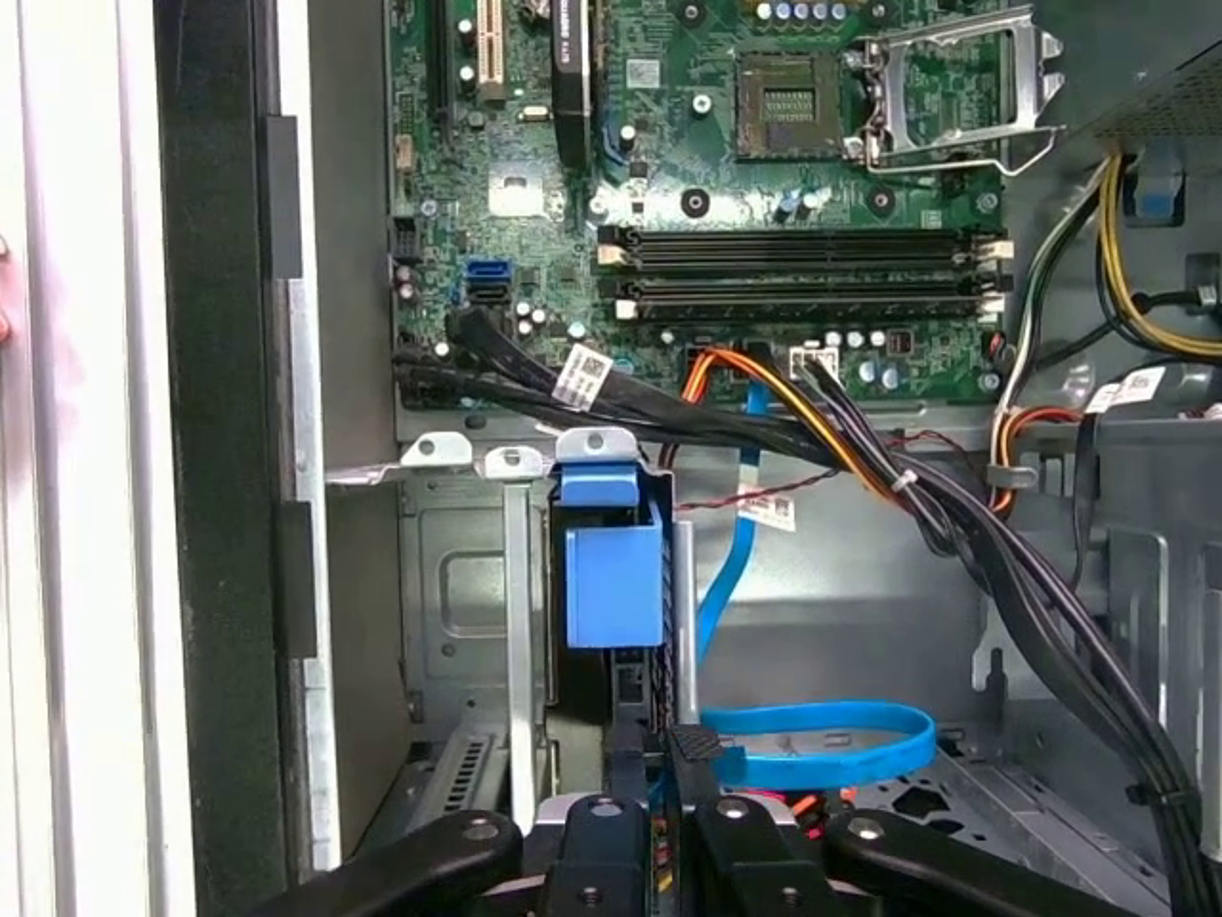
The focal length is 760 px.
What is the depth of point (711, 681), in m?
0.33
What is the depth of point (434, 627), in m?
0.32
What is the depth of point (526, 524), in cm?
16.6
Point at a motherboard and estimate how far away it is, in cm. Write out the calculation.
Pixel: (625, 176)
Endpoints: (392, 201), (1001, 201)
Size in pixels = 1001 − 392 = 609 px
Real size ≈ 24.3 cm
Depth = focal length × real size / size in pixels = 760 × 24.3 / 609 = 30.3 cm
